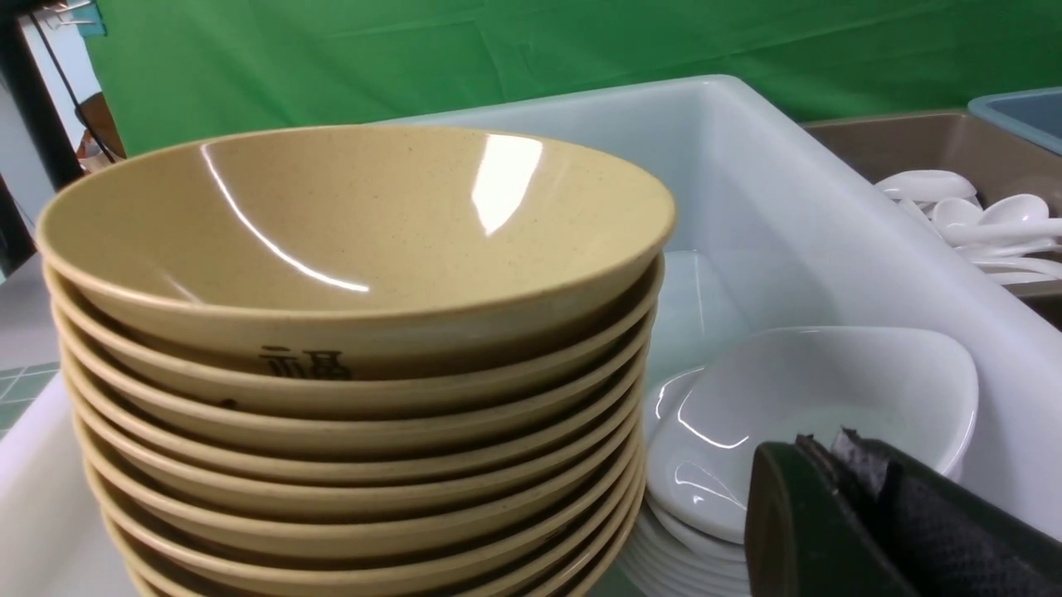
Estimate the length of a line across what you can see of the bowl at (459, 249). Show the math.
Actual size ≈ 17.7 cm
Edges: (41, 252), (658, 252)
Size in the image = 658 − 41 = 617 px
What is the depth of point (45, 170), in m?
0.97
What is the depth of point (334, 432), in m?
0.20
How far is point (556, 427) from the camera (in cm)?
21.9
